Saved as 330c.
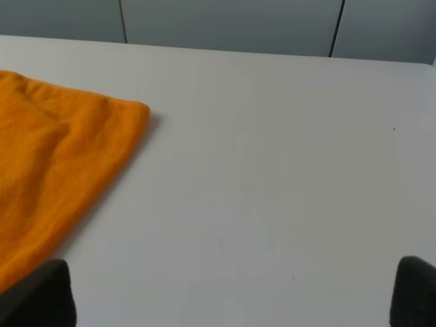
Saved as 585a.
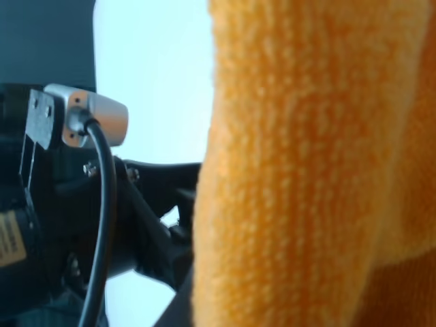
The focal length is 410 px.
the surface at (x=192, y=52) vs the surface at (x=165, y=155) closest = surface at (x=192, y=52)
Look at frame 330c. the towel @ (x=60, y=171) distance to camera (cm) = 44.8
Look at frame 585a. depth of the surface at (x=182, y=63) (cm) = 34.6
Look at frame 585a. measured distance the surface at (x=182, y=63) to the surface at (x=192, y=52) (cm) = 1.8
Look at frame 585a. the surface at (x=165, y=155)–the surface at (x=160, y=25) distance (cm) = 11.8
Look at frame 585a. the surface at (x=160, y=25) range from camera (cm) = 37.4
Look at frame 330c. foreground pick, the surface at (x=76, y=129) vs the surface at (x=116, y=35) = surface at (x=76, y=129)
